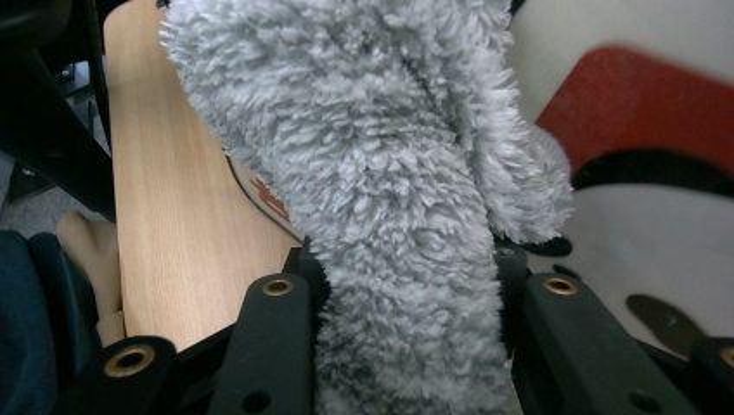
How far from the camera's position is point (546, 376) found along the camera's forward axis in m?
0.062

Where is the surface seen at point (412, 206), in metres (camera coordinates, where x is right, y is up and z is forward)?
(0.009, 0.000, 0.073)

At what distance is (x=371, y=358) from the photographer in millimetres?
73

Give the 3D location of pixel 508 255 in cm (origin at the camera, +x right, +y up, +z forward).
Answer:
(3.0, -1.0, 7.9)

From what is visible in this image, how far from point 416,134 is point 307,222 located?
0.028 metres

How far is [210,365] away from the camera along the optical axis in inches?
2.67

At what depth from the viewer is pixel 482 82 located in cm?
7.3

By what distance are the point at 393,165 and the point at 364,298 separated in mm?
27

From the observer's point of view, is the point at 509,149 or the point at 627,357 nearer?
the point at 627,357

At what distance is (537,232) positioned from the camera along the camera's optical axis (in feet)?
0.276

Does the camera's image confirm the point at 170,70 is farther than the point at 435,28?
Yes

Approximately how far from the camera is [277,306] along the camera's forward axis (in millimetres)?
69

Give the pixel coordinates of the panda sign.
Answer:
[658, 215]

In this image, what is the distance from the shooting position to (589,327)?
0.201 ft

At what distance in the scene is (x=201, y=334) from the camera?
0.793ft

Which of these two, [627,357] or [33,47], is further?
[33,47]

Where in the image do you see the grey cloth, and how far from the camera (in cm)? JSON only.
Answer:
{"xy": [407, 215], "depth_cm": 7.3}

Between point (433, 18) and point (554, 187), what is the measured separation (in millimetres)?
44

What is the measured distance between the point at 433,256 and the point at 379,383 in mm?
27
